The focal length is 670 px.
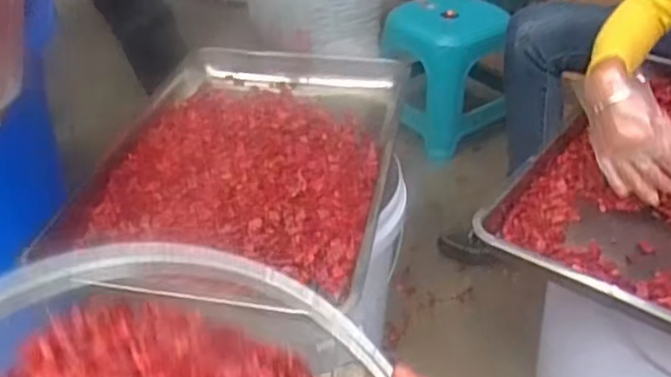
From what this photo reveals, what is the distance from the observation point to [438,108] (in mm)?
1542

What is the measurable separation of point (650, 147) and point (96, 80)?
146.4 centimetres

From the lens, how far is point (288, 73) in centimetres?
116.5

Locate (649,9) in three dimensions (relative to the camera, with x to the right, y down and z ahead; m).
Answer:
(0.420, -0.239, 0.894)

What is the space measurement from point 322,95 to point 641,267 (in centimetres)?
56.3

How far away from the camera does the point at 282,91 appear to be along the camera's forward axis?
3.718ft

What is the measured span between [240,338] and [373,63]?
2.376 feet

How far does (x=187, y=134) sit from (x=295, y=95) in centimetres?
23.3

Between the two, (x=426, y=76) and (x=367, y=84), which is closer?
(x=367, y=84)

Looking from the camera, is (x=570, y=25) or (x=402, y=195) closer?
(x=402, y=195)

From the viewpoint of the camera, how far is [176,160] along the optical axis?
900 millimetres

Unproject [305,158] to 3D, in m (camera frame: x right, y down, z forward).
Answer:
(-0.039, -0.039, 0.859)

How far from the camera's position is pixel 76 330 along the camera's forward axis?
19.44 inches

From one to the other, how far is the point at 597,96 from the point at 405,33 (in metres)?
0.778

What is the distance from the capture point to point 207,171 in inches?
33.82

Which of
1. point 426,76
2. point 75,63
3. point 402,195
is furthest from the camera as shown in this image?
point 75,63

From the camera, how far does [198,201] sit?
834 mm

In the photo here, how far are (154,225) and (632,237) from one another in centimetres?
58.3

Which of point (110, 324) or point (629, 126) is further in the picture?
point (629, 126)

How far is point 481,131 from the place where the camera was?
1.573 metres

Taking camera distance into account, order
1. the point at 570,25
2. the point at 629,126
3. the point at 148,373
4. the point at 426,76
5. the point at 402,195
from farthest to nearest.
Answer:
1. the point at 426,76
2. the point at 570,25
3. the point at 402,195
4. the point at 629,126
5. the point at 148,373

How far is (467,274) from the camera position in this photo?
4.320 feet

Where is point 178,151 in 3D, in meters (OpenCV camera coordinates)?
(-0.214, -0.050, 0.913)
